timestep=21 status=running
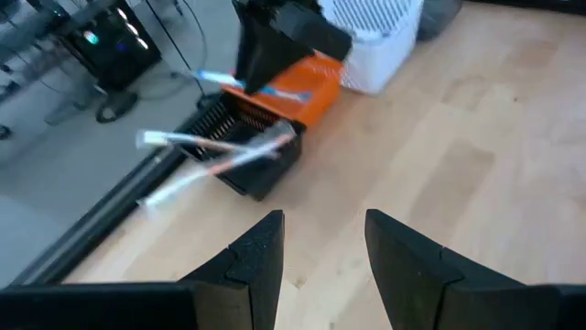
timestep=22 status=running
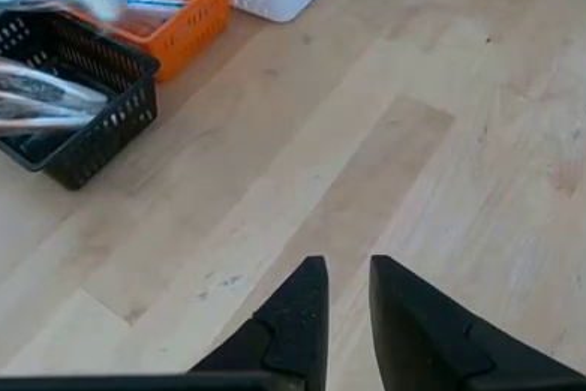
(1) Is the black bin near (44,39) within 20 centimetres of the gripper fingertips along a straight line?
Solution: No
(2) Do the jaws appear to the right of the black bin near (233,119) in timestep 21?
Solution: Yes
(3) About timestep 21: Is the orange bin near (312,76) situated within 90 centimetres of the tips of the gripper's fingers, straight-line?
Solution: Yes
